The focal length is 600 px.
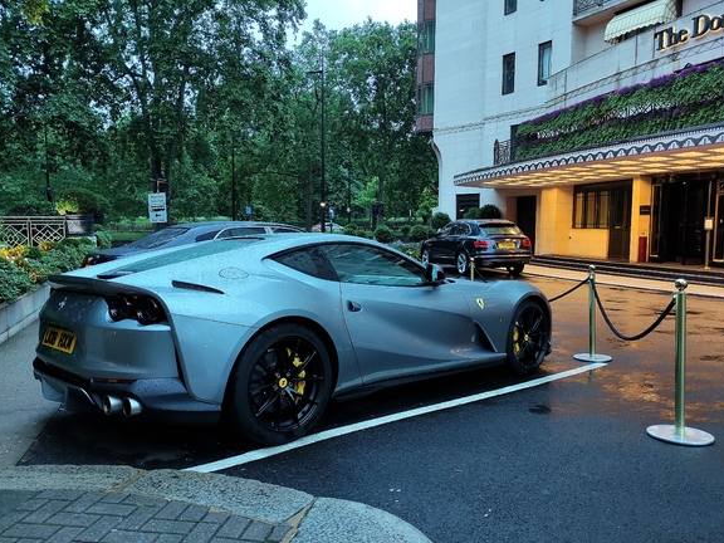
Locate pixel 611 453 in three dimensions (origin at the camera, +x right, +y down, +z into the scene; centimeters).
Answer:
(164, 119, 394)

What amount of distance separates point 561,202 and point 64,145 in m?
21.9

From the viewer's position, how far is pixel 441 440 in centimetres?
414

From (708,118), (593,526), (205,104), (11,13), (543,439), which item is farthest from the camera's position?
(205,104)

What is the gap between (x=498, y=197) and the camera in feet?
98.6

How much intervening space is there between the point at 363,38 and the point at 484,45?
1938 centimetres

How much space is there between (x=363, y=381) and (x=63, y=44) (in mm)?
26993

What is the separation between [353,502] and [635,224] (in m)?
20.1

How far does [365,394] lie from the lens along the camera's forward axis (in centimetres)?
458

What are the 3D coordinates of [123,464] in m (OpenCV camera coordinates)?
(-1.49, 1.21, 3.73)

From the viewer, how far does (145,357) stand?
3549 mm

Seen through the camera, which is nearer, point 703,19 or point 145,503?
point 145,503

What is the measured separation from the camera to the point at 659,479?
11.6ft

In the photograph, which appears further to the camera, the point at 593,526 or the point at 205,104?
the point at 205,104

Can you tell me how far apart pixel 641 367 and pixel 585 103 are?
19084mm

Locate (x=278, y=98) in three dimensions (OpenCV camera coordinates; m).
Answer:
(-4.25, -8.78, 30.32)

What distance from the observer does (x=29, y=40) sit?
24.3 m

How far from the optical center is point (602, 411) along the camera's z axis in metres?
4.85

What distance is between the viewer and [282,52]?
31130 millimetres

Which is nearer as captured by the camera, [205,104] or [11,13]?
[11,13]

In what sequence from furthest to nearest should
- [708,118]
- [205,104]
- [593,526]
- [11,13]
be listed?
[205,104], [11,13], [708,118], [593,526]

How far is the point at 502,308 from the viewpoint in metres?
5.64

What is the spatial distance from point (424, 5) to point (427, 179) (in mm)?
16749
